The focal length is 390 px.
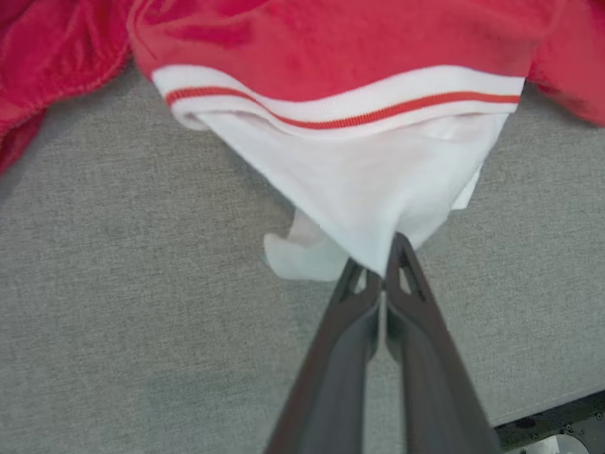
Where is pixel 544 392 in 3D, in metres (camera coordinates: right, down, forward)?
(0.145, 0.101, 0.214)

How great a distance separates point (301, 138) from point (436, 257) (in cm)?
10.7

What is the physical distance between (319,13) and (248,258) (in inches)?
4.37

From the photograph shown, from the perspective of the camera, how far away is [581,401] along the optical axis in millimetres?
437

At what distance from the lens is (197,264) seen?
19.2 cm

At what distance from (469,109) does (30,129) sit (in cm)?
18.4

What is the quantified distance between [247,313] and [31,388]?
9.9 cm

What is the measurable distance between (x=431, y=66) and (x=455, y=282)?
0.115 metres

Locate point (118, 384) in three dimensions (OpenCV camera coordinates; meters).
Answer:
(-0.083, 0.072, 0.194)

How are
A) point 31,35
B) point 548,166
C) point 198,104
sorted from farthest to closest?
1. point 548,166
2. point 31,35
3. point 198,104

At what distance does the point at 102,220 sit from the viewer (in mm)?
191

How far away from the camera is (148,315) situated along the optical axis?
0.192m

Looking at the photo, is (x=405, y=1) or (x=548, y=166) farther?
(x=548, y=166)

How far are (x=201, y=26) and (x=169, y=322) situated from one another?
12.8cm

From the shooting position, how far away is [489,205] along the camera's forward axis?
7.73 inches

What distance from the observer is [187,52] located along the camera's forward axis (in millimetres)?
131

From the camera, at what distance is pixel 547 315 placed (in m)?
0.204

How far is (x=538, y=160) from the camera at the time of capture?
0.647 ft

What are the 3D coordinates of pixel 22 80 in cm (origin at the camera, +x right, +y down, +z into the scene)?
(-11.3, -6.0, 17.4)

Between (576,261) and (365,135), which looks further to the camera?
(576,261)

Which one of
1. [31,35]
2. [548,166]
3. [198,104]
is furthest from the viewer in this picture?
[548,166]

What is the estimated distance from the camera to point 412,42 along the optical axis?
0.436ft

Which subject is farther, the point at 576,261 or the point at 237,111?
the point at 576,261
